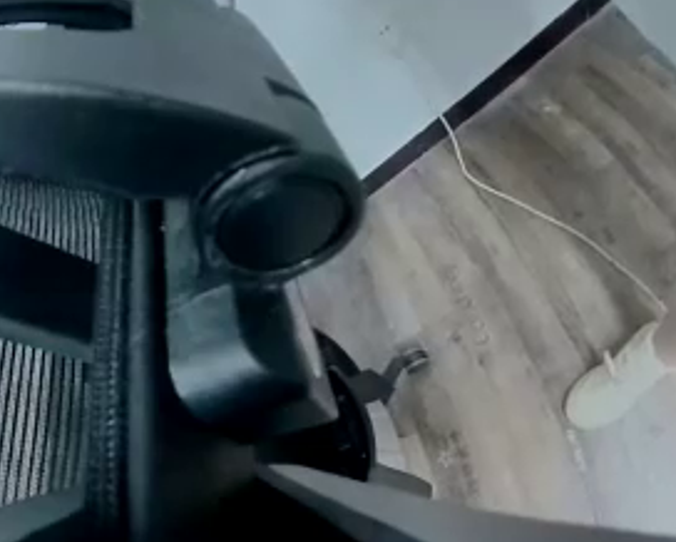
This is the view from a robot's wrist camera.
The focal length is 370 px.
Estimate how far from the lens the point at 473,249 is.

around 44.2 in

What distance is the point at 406,229 from the camera at?

around 49.8 in

From the camera, how far is the point at 488,26?

around 38.9 in

How far is the point at 314,302 from the point at 406,229?

around 15.9 in

Okay, how far behind the point at 411,85 does the point at 364,309 sit?

around 8.1 in

